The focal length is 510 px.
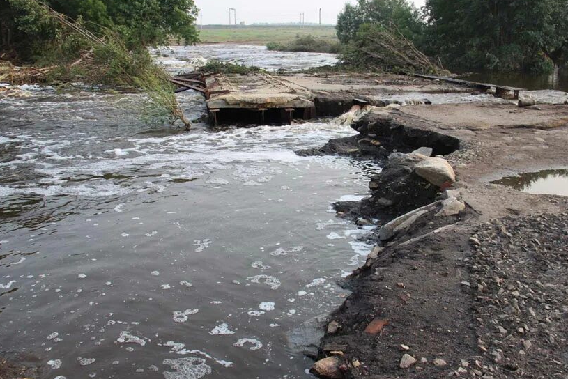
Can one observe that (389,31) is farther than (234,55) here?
No

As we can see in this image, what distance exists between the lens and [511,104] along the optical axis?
12897mm

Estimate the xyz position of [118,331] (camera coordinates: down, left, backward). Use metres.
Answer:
(1.12, 1.30, -4.06)

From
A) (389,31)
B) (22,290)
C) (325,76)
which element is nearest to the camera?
(22,290)

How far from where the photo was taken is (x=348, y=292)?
15.1ft

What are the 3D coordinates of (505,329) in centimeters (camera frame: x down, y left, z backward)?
(85, -135, -309)

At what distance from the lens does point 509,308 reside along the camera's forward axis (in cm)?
330

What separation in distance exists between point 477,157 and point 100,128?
8.86 meters

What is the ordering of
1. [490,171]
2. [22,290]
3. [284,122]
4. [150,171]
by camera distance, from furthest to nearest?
[284,122] → [150,171] → [490,171] → [22,290]

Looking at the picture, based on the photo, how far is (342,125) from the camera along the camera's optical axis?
41.6 feet

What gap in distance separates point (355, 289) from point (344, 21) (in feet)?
139

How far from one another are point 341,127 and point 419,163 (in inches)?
234

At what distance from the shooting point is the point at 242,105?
43.1 ft

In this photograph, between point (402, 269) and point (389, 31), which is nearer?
point (402, 269)

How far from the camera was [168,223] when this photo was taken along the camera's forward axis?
633 centimetres

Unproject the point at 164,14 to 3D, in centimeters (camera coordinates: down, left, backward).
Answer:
(-896, 611, -2636)

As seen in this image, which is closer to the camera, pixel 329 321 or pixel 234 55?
pixel 329 321

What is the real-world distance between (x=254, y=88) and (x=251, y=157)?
21.0 ft

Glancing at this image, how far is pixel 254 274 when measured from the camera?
5.01 metres

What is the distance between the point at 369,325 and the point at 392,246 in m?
1.62

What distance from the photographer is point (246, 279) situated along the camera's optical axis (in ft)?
16.1

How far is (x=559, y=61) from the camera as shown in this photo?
29315 mm

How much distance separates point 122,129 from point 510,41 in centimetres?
2164
